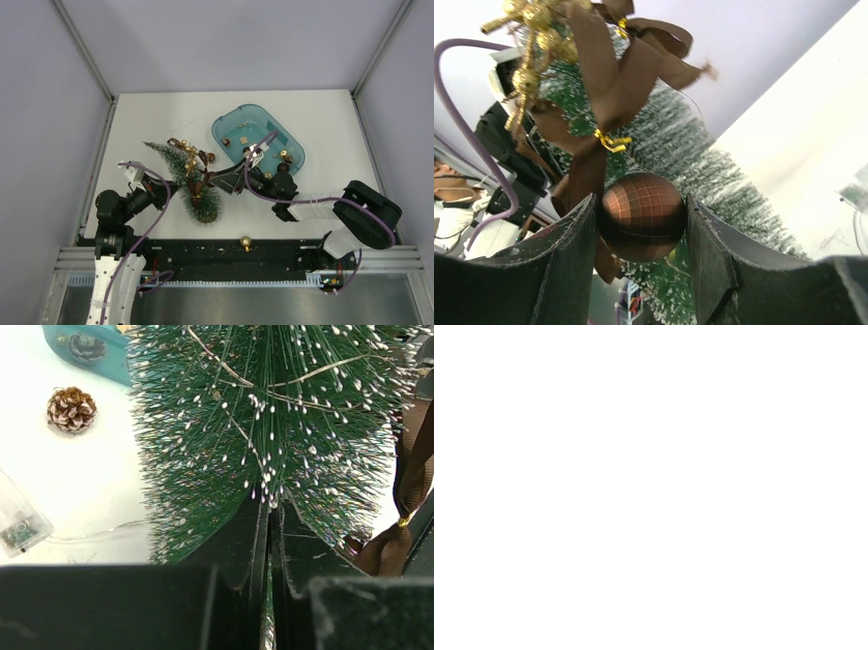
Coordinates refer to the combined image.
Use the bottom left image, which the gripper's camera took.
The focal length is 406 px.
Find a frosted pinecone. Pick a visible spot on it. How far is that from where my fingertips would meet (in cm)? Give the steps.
Where the fingertips would meet: at (269, 497), depth ≈ 14.9 cm
Frosted pinecone: at (72, 408), depth ≈ 37.7 cm
Forward = object depth − fingertip depth = 37.7 − 14.9 = 22.8 cm
Right of the fingertips ≈ -18.3 cm
Down from the fingertips ≈ -5.3 cm
Straight-line distance = √(forward² + right² + down²) = √(22.8² + (-18.3)² + (-5.3)²) = 29.7 cm
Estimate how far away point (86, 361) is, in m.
0.440
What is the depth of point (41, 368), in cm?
42.8
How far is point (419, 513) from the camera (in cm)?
52.9
